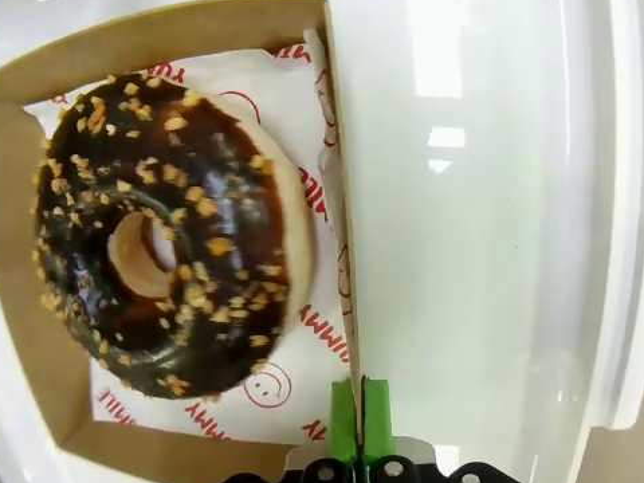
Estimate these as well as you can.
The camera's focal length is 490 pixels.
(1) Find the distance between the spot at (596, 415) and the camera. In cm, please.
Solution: 13.1cm.
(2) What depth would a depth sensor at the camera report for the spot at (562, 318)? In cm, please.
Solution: 14.2cm.
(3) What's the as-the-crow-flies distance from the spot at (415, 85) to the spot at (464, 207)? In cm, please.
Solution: 3.9cm.
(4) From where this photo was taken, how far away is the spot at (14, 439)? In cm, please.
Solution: 20.8cm.
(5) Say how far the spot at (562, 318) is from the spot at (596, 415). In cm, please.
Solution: 3.4cm.
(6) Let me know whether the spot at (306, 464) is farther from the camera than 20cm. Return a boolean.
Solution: False
